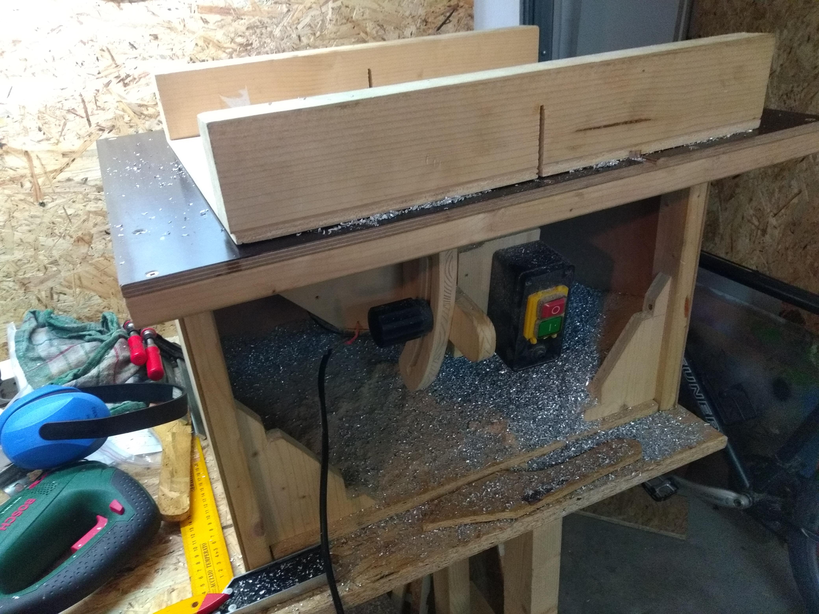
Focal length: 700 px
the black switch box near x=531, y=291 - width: 2.9 inches
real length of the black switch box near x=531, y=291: 4.8 inches
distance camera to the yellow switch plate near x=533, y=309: 26.5 inches
